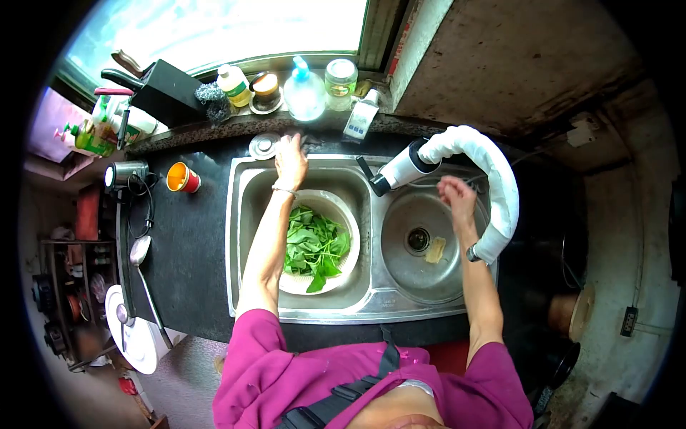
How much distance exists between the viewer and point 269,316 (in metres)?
0.265

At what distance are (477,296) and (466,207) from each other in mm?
179

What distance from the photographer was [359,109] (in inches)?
17.33

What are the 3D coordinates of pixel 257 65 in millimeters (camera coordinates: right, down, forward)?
(-225, -381, 366)

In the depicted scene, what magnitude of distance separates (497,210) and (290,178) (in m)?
0.359

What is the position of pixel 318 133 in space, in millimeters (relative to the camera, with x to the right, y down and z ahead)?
(-88, -242, 516)

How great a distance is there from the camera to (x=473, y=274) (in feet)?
1.258

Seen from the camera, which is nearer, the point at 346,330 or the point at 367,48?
the point at 367,48

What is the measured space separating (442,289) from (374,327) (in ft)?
0.812

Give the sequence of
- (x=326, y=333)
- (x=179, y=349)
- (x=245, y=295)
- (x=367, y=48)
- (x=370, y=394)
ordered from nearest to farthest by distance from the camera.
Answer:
1. (x=370, y=394)
2. (x=245, y=295)
3. (x=367, y=48)
4. (x=326, y=333)
5. (x=179, y=349)

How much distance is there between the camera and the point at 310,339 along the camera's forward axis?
493mm

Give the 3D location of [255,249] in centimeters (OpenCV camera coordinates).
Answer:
(-17.0, 3.5, 35.3)

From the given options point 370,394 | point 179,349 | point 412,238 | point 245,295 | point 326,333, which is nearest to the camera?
point 370,394

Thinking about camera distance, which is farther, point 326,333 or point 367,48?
point 326,333

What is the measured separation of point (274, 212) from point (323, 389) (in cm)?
30.3

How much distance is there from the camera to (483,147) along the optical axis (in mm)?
187

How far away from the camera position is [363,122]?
1.471 ft

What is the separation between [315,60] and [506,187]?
0.495 m

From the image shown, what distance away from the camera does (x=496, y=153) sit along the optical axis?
179mm

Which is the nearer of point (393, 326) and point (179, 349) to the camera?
point (393, 326)

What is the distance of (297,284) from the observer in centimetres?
60.1

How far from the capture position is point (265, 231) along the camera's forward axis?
0.368 metres

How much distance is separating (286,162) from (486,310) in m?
0.494
